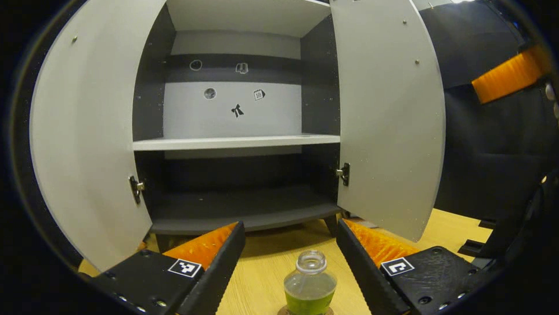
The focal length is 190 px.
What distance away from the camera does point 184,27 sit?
1.326 ft

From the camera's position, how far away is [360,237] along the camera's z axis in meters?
0.114

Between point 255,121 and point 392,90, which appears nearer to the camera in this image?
point 392,90

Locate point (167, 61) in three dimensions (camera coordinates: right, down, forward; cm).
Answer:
(-35.6, -31.9, 42.8)

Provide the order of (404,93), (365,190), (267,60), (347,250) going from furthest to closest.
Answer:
(267,60) > (365,190) > (404,93) > (347,250)

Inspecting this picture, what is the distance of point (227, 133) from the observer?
1.892ft

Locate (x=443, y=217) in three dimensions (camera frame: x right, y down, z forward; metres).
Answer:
(0.555, 0.258, 0.427)

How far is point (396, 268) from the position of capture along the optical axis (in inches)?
2.46

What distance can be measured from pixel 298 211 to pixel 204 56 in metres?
0.584

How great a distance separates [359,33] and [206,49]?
464mm

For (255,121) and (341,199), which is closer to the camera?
(341,199)

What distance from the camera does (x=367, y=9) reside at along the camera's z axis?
0.791 feet

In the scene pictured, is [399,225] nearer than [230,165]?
Yes

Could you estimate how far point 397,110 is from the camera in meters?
0.256

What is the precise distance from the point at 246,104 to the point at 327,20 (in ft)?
1.310

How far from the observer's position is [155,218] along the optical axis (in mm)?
330

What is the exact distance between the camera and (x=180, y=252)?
9.4 centimetres

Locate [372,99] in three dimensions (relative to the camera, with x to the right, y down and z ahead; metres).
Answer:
(0.173, -0.122, 0.305)

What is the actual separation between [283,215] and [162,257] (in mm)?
344

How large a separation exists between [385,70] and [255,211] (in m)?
0.431

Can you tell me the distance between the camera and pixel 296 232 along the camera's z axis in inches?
20.26

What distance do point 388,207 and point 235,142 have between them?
0.306 meters

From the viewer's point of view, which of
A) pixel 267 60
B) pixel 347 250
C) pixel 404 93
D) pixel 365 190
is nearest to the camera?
pixel 347 250
